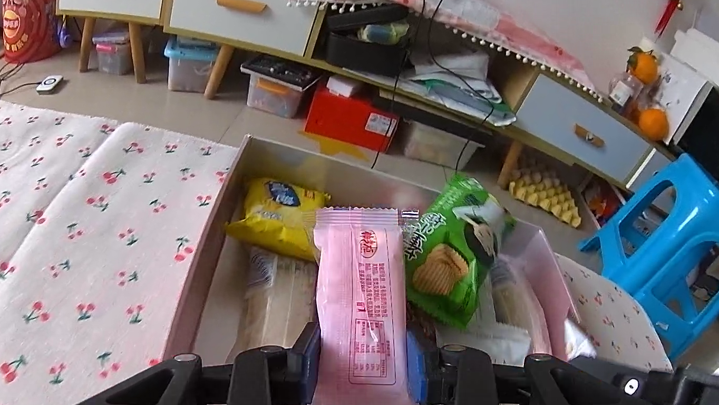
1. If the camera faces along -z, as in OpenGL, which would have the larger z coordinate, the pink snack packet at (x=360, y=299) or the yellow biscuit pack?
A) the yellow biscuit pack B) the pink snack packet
B
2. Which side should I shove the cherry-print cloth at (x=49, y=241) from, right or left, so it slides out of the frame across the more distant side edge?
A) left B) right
A
